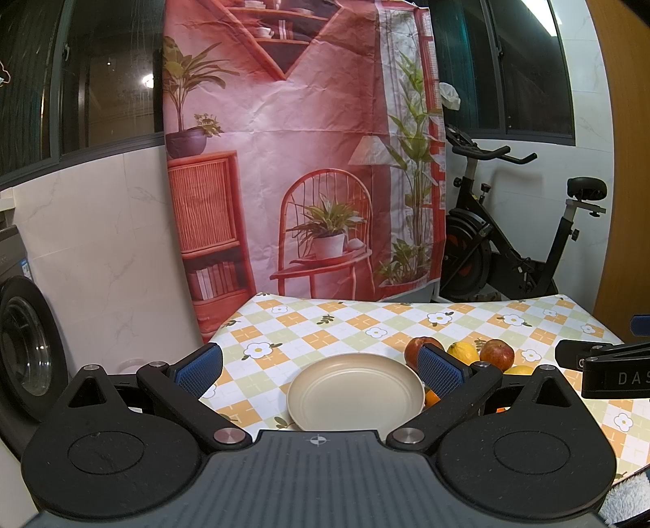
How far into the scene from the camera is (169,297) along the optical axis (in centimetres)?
114.6

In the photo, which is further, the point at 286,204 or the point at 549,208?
the point at 549,208

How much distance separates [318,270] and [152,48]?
125.0cm

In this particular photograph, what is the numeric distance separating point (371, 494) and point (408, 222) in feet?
4.565

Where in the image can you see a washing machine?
[24, 358]

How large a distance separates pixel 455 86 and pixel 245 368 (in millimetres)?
2153

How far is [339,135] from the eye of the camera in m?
1.039

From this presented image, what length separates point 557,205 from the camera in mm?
1190

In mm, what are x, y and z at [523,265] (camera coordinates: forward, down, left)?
(1099, -39, -880)

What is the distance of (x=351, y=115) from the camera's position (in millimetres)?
1039

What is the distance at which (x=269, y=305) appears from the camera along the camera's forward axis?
0.763 metres

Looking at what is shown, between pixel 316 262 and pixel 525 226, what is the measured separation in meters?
1.203

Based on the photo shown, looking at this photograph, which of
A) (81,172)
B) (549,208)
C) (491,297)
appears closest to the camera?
(81,172)

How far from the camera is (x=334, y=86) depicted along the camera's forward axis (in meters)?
0.967

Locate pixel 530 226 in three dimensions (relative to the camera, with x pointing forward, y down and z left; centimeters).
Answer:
(136.6, -26.6, -116.4)

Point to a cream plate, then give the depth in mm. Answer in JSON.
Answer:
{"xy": [353, 392], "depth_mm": 441}

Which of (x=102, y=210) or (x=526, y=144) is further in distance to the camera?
(x=526, y=144)

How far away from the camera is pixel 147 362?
45.66 inches

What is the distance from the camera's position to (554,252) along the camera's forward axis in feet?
3.472
